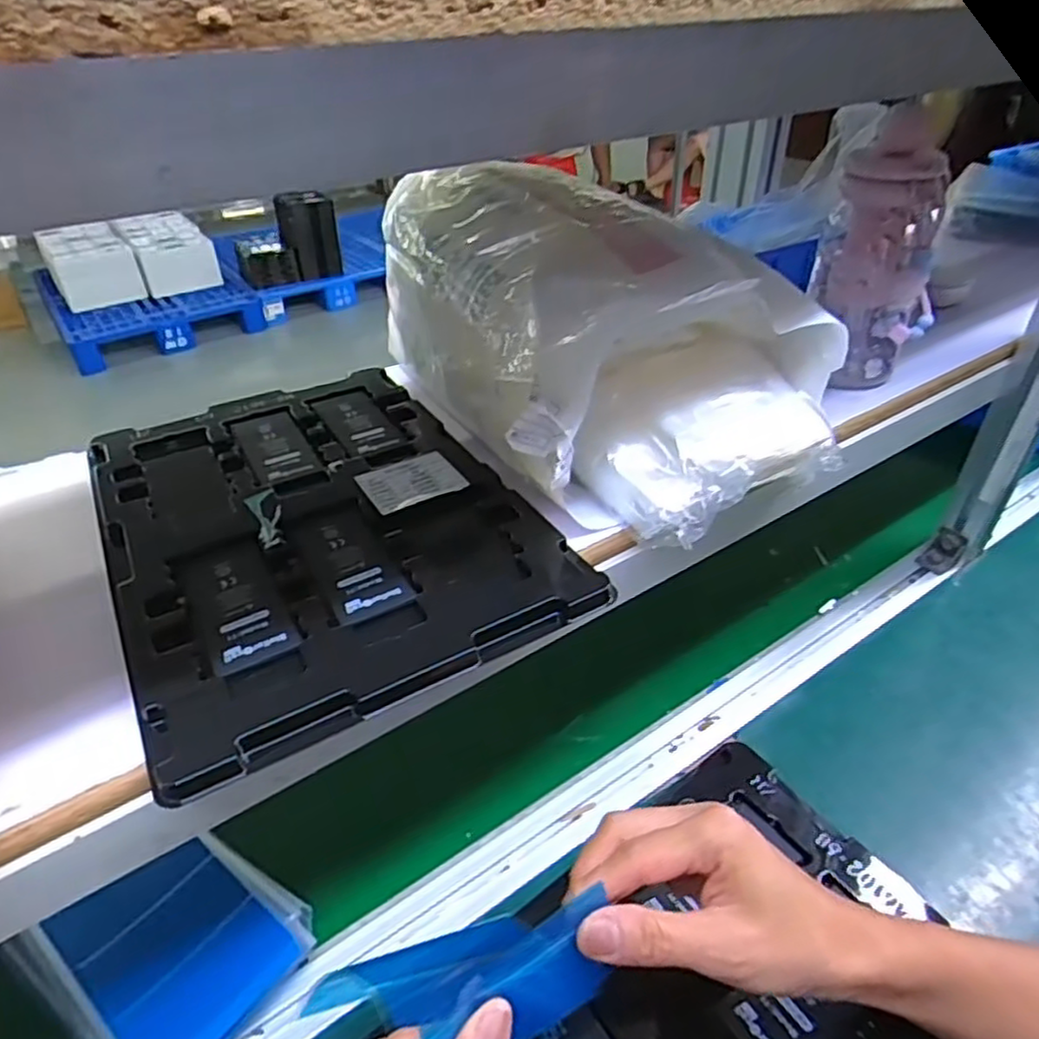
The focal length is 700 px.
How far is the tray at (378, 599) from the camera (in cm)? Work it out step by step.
Edge pixels: (151, 790), (606, 576)
Actual size ~ 31.6 cm
Apparent size = sqrt((606 - 151)**2 + (790 - 576)**2) = 503 px
Distance from the camera = focal length * actual size / apparent size = 700 * 31.6 / 503 = 44.0 cm
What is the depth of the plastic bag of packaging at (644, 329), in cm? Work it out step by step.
Edge pixels: (385, 271), (837, 454)
Actual size ~ 34.5 cm
Apparent size = sqrt((837 - 385)**2 + (454 - 271)**2) = 488 px
Distance from the camera = focal length * actual size / apparent size = 700 * 34.5 / 488 = 49.5 cm
